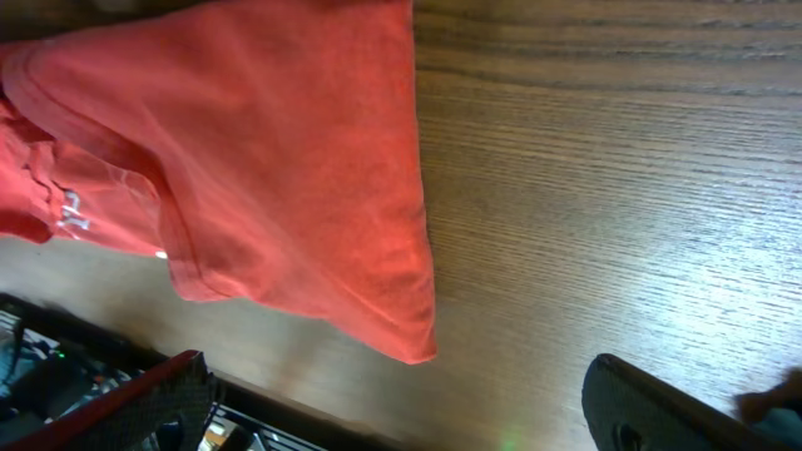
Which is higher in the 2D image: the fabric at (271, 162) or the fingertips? The fabric at (271, 162)
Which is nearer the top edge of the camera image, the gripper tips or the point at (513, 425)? The gripper tips
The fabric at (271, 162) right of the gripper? Nope
